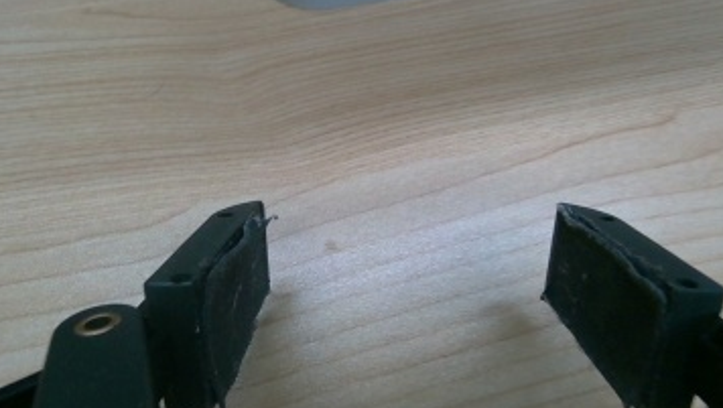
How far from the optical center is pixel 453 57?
0.157m

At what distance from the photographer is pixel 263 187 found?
0.127 meters

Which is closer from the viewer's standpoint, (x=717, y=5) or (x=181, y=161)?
(x=181, y=161)

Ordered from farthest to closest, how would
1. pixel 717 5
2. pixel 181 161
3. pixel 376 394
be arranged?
1. pixel 717 5
2. pixel 181 161
3. pixel 376 394

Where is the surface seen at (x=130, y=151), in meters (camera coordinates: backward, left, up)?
(-0.133, 0.069, 0.016)

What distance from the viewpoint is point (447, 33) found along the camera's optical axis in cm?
16.4

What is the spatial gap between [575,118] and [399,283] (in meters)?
0.083

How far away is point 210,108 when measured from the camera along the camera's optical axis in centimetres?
14.2

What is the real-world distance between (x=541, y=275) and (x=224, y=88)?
114mm

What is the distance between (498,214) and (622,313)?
55 millimetres

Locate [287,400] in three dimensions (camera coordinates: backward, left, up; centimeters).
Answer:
(-9.9, 1.7, -4.4)

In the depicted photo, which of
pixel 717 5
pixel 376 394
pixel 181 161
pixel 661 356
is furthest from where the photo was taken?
pixel 717 5

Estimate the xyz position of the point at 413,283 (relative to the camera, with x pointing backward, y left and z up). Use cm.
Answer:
(-11.4, -1.3, -2.0)

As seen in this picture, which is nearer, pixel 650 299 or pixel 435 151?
pixel 650 299

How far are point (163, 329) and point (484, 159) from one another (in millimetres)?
101

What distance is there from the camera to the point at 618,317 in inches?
2.89

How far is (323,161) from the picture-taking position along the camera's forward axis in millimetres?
133

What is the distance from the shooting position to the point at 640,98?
0.489 feet

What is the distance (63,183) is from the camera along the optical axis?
126 mm

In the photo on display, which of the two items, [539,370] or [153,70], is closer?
[539,370]

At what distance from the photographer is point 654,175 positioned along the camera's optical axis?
13.3 centimetres

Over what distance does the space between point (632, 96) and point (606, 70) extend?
0.014 m

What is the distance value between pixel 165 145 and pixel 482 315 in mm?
104
